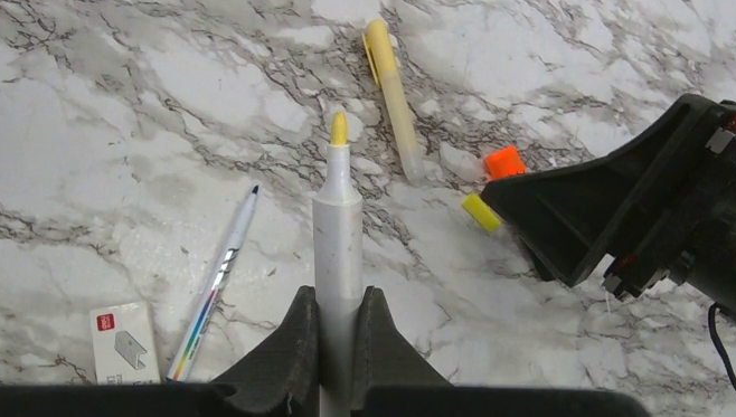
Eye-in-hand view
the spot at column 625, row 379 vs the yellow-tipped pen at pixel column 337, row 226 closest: yellow-tipped pen at pixel column 337, row 226
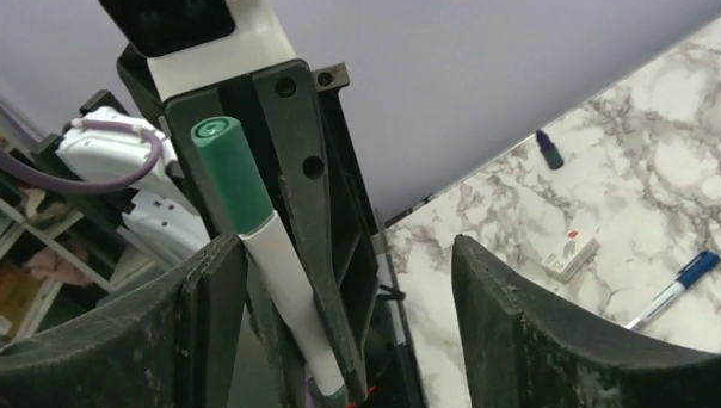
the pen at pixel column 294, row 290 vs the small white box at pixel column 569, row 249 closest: pen
